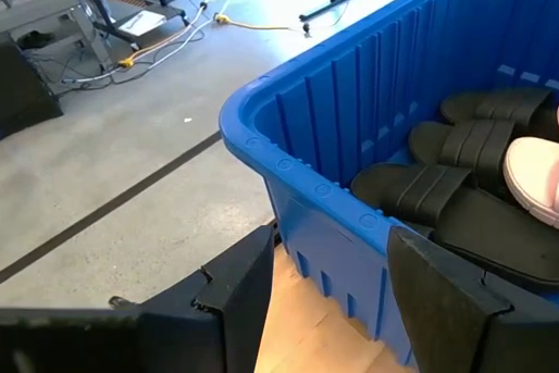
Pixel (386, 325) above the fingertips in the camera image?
no

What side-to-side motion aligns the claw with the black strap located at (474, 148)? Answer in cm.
18.5 to the right

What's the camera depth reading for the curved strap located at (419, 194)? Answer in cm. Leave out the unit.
35.0

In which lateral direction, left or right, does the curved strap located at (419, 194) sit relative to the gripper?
right

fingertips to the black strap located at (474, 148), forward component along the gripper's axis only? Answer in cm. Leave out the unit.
28.7

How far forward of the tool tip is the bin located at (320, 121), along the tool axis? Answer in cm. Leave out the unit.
23.5

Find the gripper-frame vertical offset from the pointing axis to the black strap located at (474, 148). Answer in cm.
4.5 down

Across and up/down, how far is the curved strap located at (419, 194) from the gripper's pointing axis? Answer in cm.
10.8 to the right, 7.7 down

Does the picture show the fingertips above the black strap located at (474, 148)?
no

